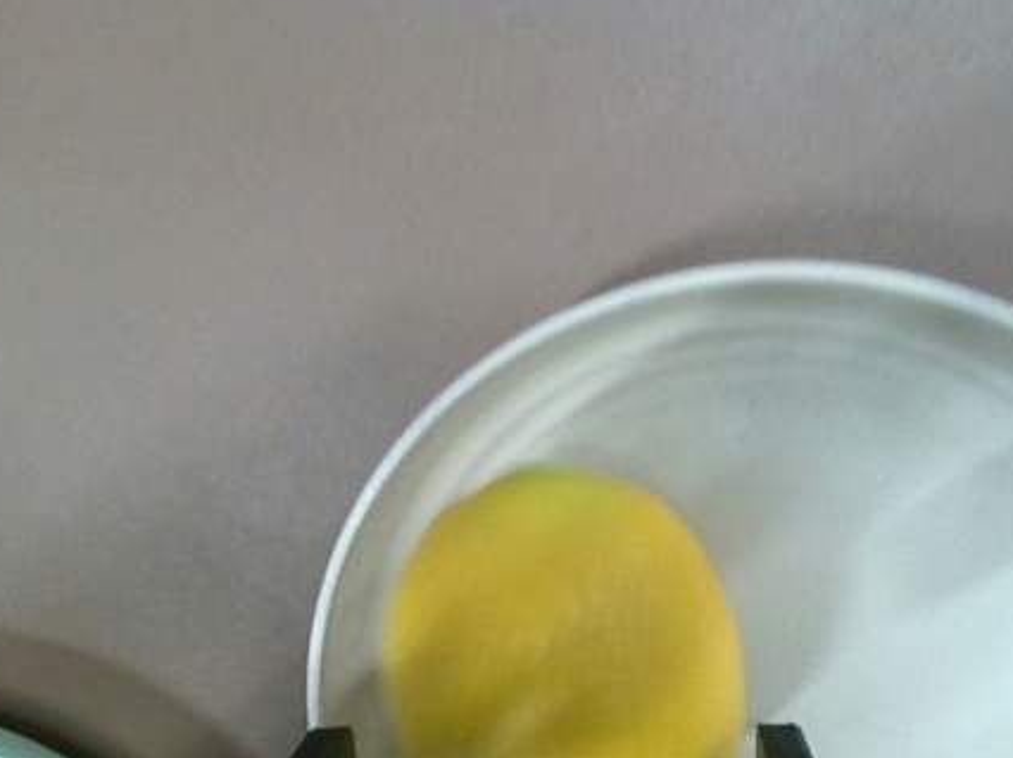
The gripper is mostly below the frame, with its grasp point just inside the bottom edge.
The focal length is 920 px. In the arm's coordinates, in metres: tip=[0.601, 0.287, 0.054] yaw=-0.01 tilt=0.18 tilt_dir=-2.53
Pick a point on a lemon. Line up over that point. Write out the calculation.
Lemon: at (560, 633)
Going straight down, the gripper lands at: (578, 694)
Error right in the image ≈ -0.004 m
Error up in the image ≈ 0.012 m
Image right, in the arm's axes = (cos(yaw), sin(yaw)) = (cos(-0.01), sin(-0.01)) = (1.000, -0.010)
Image up, in the arm's axes = (-sin(yaw), cos(yaw)) = (0.010, 1.000)
Move = error right * image right + error up * image up = -0.004 * (1.000, -0.010) + 0.012 * (0.010, 1.000) = (-0.004, 0.012) m
Goal = tip + move = (0.601, 0.287) + (-0.004, 0.012) = (0.597, 0.299) m
Length of the move = sqrt((-0.004)^2 + 0.012^2) = 0.013 m
Lined up before the move (within 0.02 m)? 0.013 < 0.02, so yes
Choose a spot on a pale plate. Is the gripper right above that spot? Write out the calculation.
Pale plate: at (1004, 590)
Going straight down, the gripper lands at: (578, 694)
Error right in the image ≈ 0.087 m
Error up in the image ≈ 0.017 m
Image right, in the arm's axes = (cos(yaw), sin(yaw)) = (cos(-0.01), sin(-0.01)) = (1.000, -0.010)
Image up, in the arm's axes = (-sin(yaw), cos(yaw)) = (0.010, 1.000)
Move = error right * image right + error up * image up = 0.087 * (1.000, -0.010) + 0.017 * (0.010, 1.000) = (0.087, 0.016) m
Goal = tip + move = (0.601, 0.287) + (0.087, 0.016) = (0.688, 0.303) m
Length of the move = sqrt(0.087^2 + 0.016^2) = 0.088 m
Lined up (within 0.02 m)? 0.088 >= 0.02, so no
